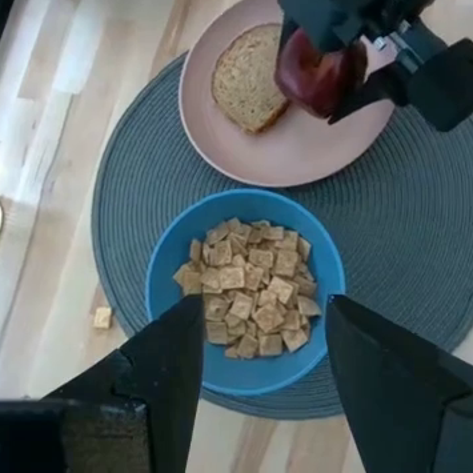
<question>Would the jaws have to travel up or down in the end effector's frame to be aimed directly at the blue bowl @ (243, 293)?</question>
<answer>down</answer>
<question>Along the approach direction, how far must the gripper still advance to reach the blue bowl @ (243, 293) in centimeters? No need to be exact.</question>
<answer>about 21 centimeters</answer>
